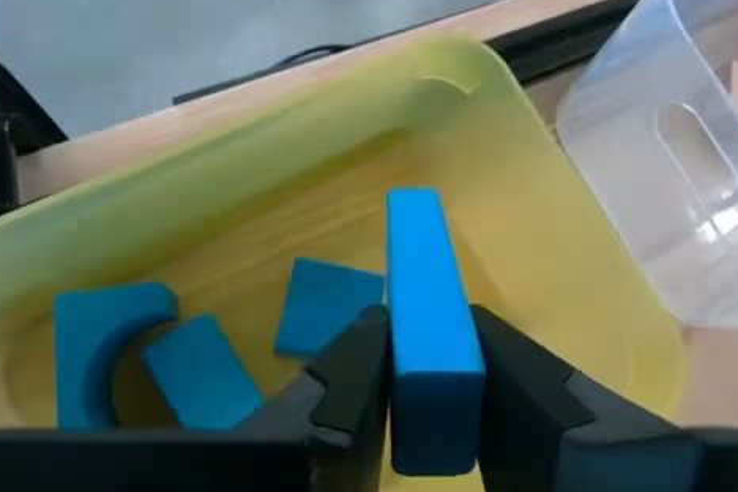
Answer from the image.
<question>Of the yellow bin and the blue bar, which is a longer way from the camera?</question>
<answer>the yellow bin</answer>
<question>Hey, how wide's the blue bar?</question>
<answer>0.6 in</answer>
